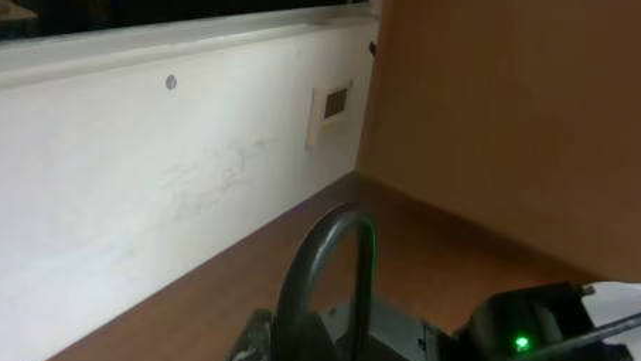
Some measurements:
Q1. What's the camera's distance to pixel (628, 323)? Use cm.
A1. ~23.7 cm

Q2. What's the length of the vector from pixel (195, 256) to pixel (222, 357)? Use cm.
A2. ~19.4 cm

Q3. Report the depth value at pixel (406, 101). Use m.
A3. ~1.036 m

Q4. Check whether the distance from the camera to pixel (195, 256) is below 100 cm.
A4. Yes

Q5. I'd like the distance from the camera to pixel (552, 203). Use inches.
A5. ~36.5 in

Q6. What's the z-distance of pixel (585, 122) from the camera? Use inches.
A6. ~33.5 in

